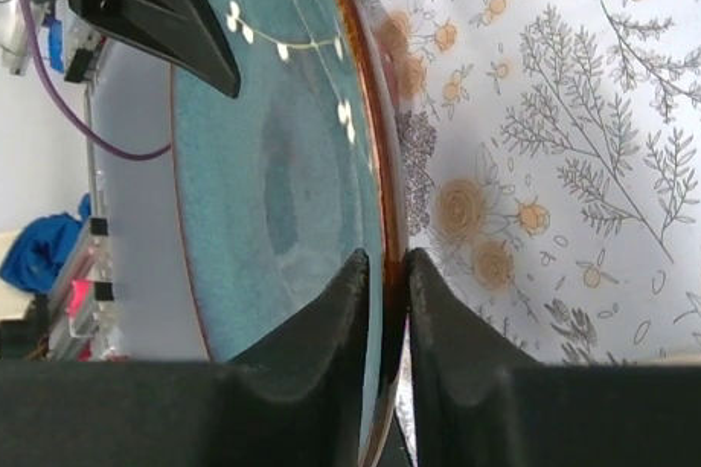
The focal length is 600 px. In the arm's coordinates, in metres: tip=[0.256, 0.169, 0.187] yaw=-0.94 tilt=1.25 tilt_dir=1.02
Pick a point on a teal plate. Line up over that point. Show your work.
Teal plate: at (287, 167)
Spot straight below the gripper: (684, 282)
Error right in the image ≈ -0.083 m
Error up in the image ≈ 0.042 m
Image right, in the arm's axes = (cos(yaw), sin(yaw)) = (cos(-0.94), sin(-0.94)) = (0.590, -0.808)
Image up, in the arm's axes = (-sin(yaw), cos(yaw)) = (0.808, 0.590)
Move = error right × image right + error up × image up = -0.083 × (0.590, -0.808) + 0.042 × (0.808, 0.590) = (-0.015, 0.092) m
Target = tip + move = (0.256, 0.169) + (-0.015, 0.092) = (0.241, 0.261) m
Length of the move = √((-0.015)² + 0.092²) = 0.093 m
Lined up before the move (within 0.02 m)? 0.093 ≥ 0.02, so no
